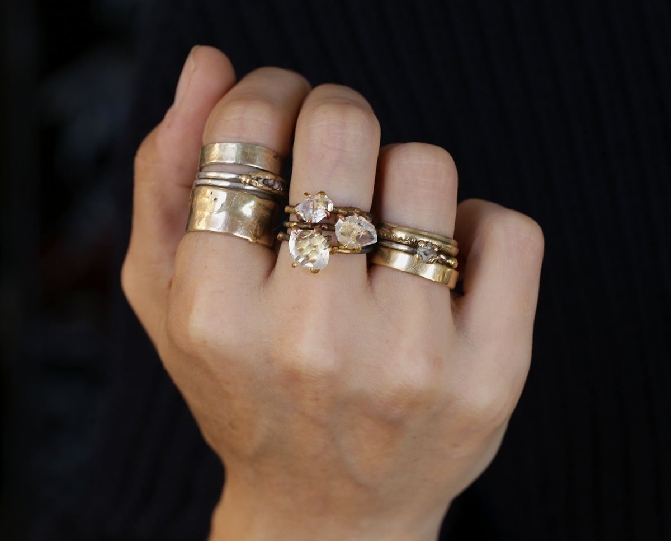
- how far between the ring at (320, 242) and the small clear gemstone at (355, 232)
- Around 0.9 centimetres.
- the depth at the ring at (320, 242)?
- Around 20.8 centimetres.
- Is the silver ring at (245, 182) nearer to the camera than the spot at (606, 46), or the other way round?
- The silver ring at (245, 182).
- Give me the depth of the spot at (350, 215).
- Around 21.0 centimetres.
